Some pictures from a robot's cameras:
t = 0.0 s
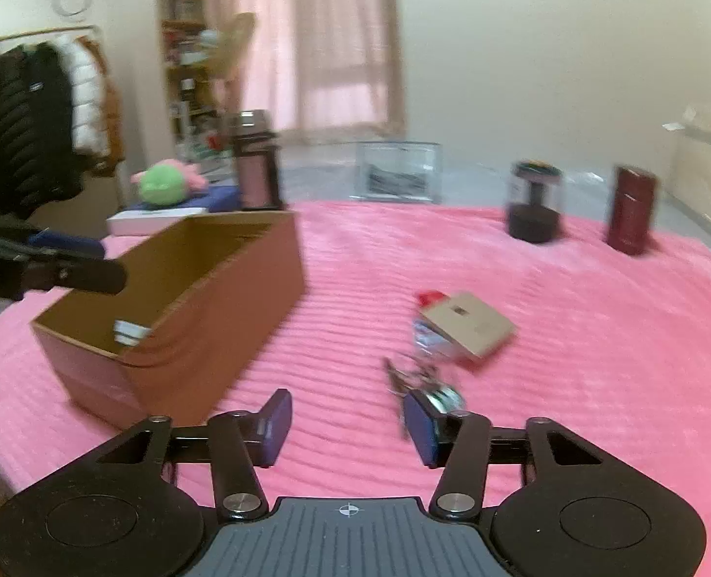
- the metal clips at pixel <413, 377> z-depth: 0.370 m
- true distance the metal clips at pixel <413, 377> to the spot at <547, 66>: 1.407 m
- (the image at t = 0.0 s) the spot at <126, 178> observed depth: 1.691 m
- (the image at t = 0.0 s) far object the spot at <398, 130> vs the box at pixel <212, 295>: the spot at <398, 130>
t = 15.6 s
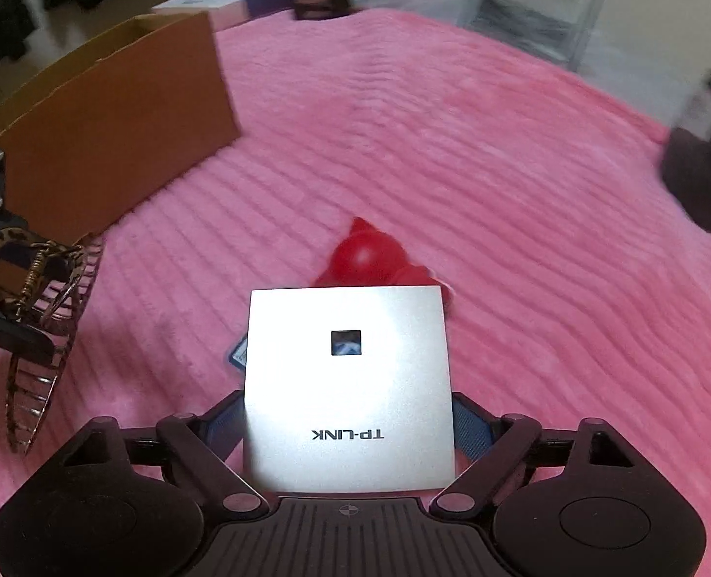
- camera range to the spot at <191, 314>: 0.198 m
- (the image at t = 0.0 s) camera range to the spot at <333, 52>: 1.932 m
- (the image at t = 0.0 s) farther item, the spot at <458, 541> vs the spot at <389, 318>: the spot at <389, 318>
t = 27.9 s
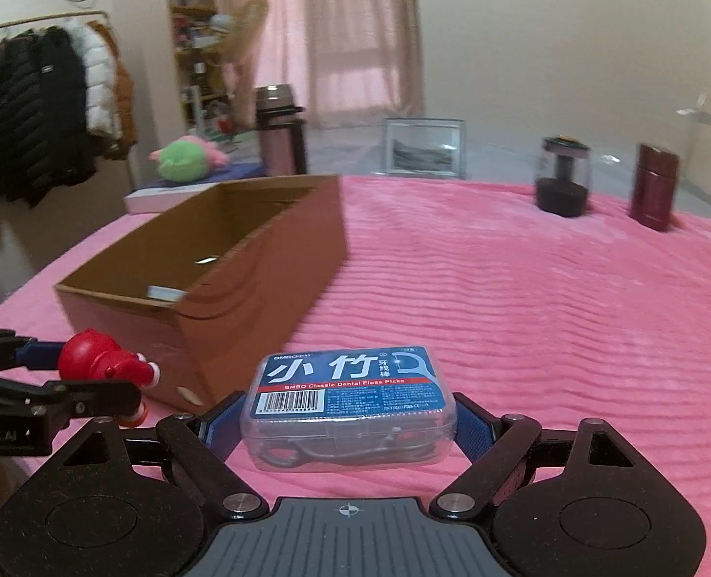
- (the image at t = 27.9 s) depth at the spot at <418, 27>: 1.171 m
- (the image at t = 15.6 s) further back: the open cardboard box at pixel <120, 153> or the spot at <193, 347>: the open cardboard box at pixel <120, 153>
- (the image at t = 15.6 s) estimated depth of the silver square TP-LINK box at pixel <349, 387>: 0.121 m
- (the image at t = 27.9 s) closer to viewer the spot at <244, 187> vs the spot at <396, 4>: the spot at <244, 187>
